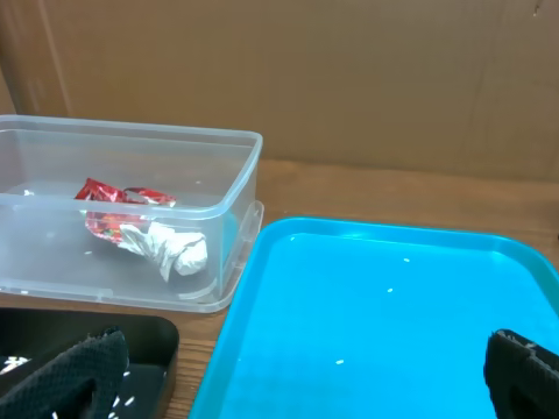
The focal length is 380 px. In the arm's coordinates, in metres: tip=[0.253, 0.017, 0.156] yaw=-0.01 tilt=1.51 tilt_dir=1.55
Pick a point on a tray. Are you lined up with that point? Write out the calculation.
Tray: pixel (372, 304)
Spot straight below the gripper: below the picture
Error right in the picture: about 0.070 m
Error up in the picture: about 0.189 m
Picture right, in the arm's axes = (cos(yaw), sin(yaw)) = (cos(-0.01), sin(-0.01)) = (1.000, -0.010)
Picture up, in the arm's axes = (-sin(yaw), cos(yaw)) = (0.010, 1.000)
Move = error right * picture right + error up * picture up = 0.070 * (1.000, -0.010) + 0.189 * (0.010, 1.000) = (0.072, 0.188) m
New position = tip + move = (0.253, 0.017) + (0.072, 0.188) = (0.325, 0.205) m
Distance to move = sqrt(0.072^2 + 0.188^2) = 0.201 m
Lined up (within 0.02 m)? 0.201 >= 0.02, so no
